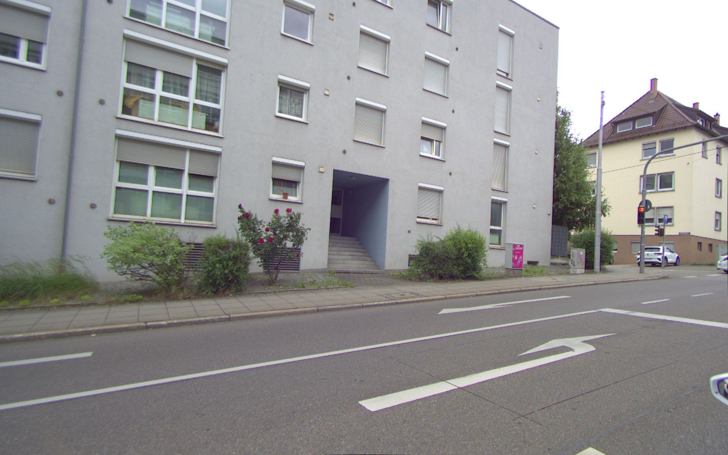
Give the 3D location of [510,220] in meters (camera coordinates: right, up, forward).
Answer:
(7.24, 0.48, 18.85)

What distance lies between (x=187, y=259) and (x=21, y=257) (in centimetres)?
403

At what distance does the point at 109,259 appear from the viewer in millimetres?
8439

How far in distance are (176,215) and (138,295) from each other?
3.45 metres

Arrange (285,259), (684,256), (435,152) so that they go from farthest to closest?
(684,256)
(435,152)
(285,259)

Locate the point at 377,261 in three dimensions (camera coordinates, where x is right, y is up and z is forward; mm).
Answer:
(429, -1200, 15152)

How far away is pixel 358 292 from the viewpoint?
9.97 metres

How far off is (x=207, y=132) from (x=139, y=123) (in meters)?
1.80

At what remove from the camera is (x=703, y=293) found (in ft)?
34.0

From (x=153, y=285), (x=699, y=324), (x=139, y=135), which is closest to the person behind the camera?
(x=699, y=324)

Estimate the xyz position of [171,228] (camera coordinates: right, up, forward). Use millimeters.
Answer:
(-5772, 57, 11011)

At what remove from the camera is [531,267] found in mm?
16191

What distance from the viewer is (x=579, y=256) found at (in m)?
16.9

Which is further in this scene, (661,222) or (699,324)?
(661,222)

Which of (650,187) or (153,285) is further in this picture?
(650,187)

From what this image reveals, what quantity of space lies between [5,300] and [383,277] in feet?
30.9

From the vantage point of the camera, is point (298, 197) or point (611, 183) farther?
point (611, 183)

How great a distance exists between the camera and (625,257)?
34.7m

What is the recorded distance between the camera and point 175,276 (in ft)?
30.2

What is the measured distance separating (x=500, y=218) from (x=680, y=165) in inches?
950

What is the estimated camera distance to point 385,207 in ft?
49.1

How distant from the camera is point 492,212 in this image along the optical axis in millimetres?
18603

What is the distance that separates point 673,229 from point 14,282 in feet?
135
